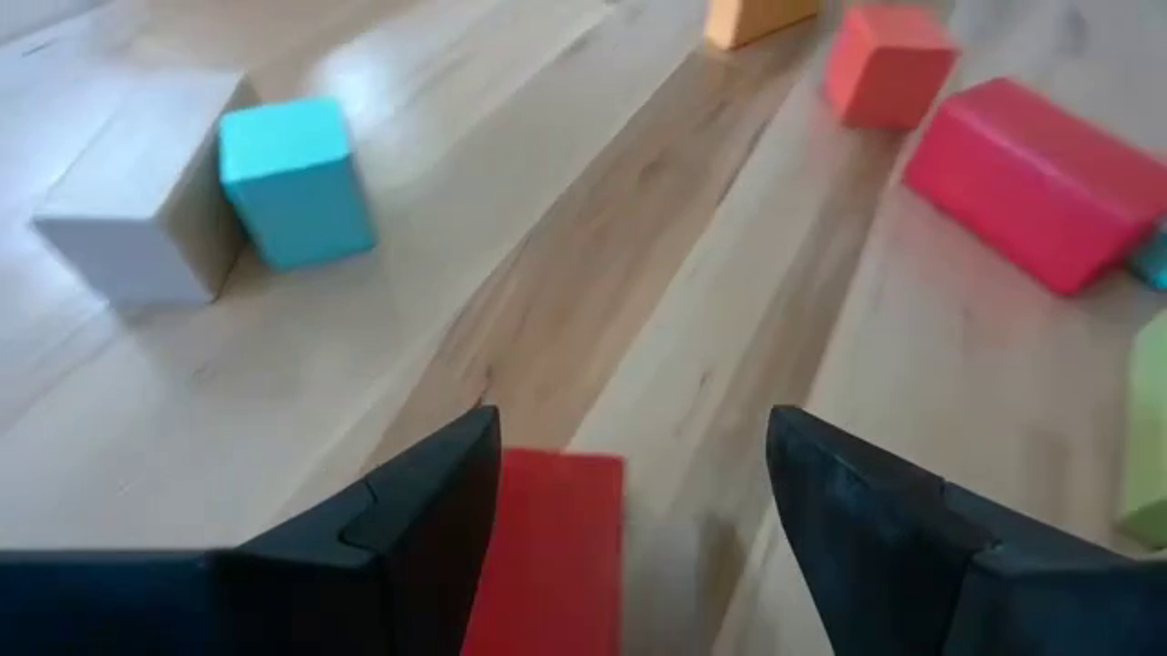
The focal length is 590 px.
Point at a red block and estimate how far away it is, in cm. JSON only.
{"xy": [1034, 179], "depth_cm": 15.9}
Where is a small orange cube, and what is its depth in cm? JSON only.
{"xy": [894, 53], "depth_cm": 19.3}
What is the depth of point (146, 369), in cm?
14.1
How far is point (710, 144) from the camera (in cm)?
20.4
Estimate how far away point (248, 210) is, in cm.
14.3
